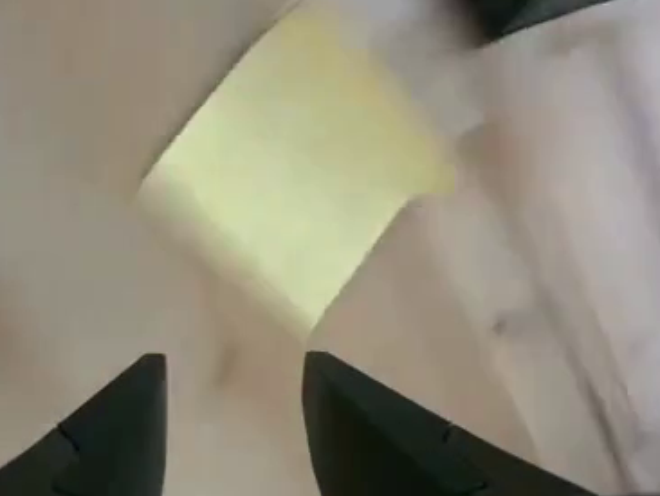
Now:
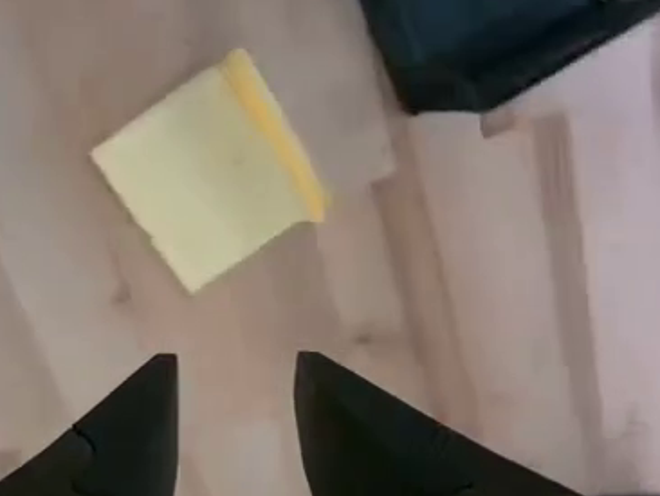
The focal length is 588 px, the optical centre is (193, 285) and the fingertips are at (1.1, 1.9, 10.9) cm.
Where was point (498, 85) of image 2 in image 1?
out of view
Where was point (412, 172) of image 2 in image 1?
[501, 111]
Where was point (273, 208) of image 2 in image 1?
[379, 189]
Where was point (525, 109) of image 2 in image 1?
[601, 12]
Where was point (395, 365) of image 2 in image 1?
[536, 349]
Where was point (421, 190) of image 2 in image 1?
[515, 132]
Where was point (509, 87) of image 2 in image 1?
out of view
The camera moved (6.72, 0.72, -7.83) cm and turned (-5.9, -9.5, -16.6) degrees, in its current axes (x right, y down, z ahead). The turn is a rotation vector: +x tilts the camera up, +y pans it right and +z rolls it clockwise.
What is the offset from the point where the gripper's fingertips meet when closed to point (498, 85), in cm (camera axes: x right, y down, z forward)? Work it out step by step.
Same point in image 1: out of view, so can't triangulate
Depth ≈ 24.3 cm
Right of the camera ≈ 12.8 cm
Down from the camera ≈ -8.4 cm
From the fingertips = (right, down, depth) − fingertips = (12.8, -8.4, 24.3) − (1.1, 1.9, 10.9) = (11.7, -10.3, 13.4) cm
Between the fingers? no
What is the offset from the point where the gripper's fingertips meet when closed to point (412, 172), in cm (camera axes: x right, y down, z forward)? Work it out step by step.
Same point in image 1: (501, 111)
Lens distortion: small
With the camera's turn undone = (501, 111) rotated by (5.9, 9.5, 16.6) degrees = (704, 145)
Shift in x = 704 − 412 = 292 px
Pixels from centre = 704 − 193 = 511 px
Depth = (focal length × move right − pixels from centre × move ahead) ÷ shift = (588 × 6.72 − 511 × (-7.83)) ÷ 292 = (3951.36 − (-4001.13)) ÷ 292 = 7952.49 ÷ 292 = 27.2 cm
Right of the camera = (x − centre x) × depth ÷ focal length = (412 − 193) × 27.2 ÷ 588 = 10.1 cm
Down from the camera = (y − centre y) × depth ÷ focal length = (172 − 285) × 27.2 ÷ 588 = -5.2 cm
From the fingertips = (right, down, depth) − fingertips = (10.1, -5.2, 27.2) − (1.1, 1.9, 10.9) = (9.0, -7.1, 16.3) cm
Between the fingers? no
